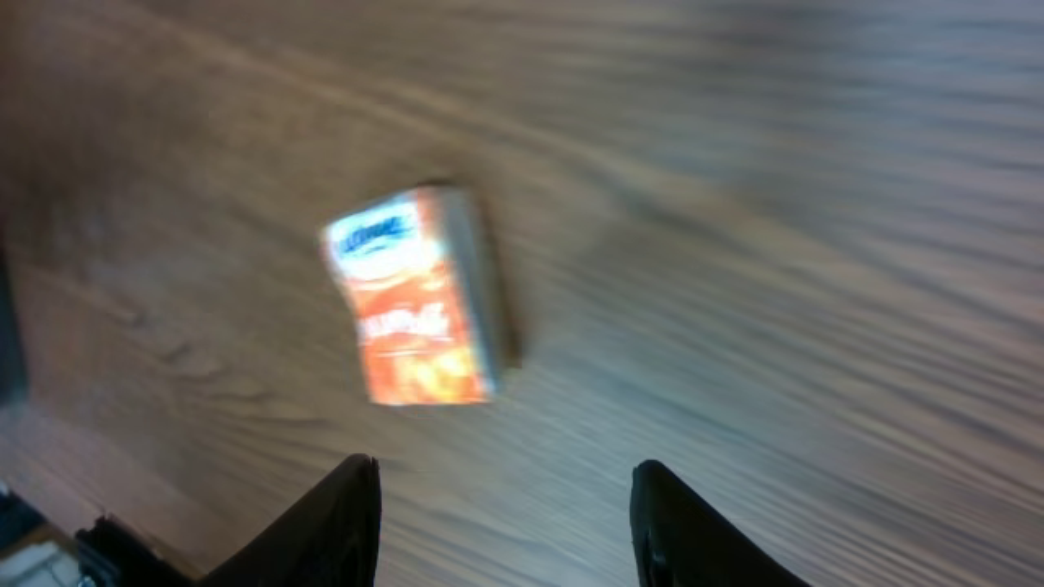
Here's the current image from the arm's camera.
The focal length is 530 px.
### Let's figure out how wide the orange packet is. Use cm.
4.5 cm.

### Looking at this photo, what's the depth of the orange packet (cm)?
17.4 cm.

### What's the span of the orange packet along its longest direction (cm)?
7.3 cm.

